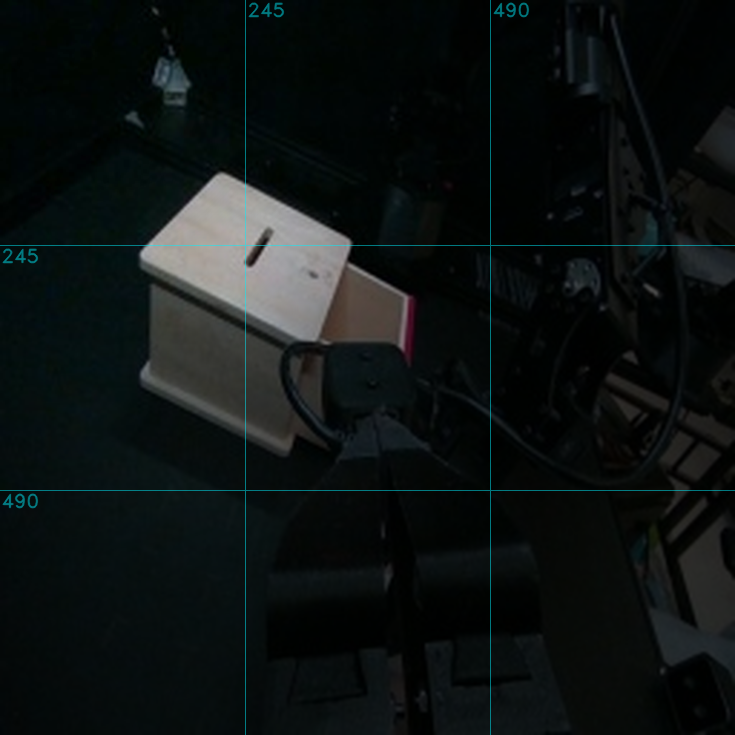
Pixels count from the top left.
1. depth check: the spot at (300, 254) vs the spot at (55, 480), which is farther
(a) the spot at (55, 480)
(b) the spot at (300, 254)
b
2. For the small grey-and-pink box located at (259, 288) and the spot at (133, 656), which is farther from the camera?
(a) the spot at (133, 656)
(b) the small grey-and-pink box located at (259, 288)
b
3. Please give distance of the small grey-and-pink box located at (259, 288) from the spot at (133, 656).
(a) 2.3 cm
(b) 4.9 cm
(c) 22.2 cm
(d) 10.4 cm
c
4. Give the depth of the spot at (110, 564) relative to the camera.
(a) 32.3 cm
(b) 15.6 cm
a
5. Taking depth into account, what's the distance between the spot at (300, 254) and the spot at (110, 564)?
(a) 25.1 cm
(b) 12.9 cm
a
